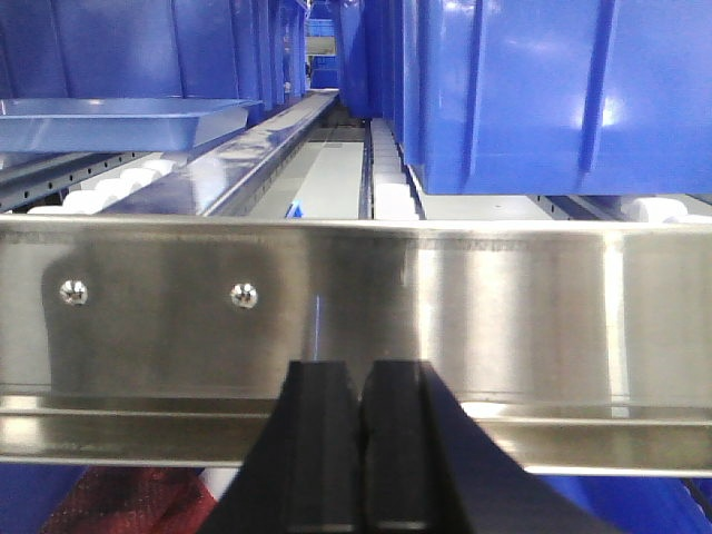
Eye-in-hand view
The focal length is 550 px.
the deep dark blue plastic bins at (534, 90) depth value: 12.0 in
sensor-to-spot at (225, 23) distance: 25.4 in
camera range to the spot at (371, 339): 7.8 in
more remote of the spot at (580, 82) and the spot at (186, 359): the spot at (580, 82)
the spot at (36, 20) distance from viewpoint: 25.7 in
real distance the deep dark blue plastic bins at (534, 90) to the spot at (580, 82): 1.0 in
